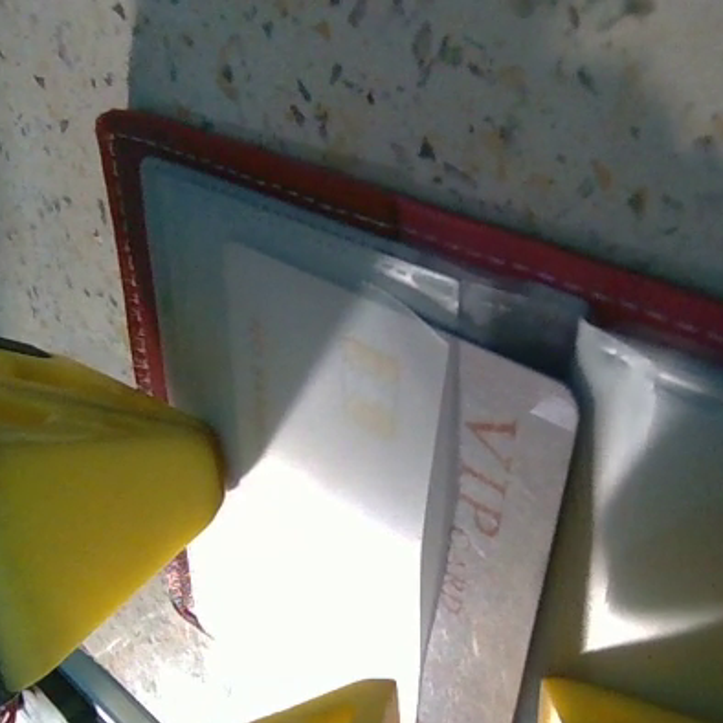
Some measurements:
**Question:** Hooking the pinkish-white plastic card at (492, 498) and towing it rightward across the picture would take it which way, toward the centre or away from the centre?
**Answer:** Away from the centre

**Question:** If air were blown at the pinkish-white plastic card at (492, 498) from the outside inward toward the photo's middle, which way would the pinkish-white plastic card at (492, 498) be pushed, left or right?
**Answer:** Left

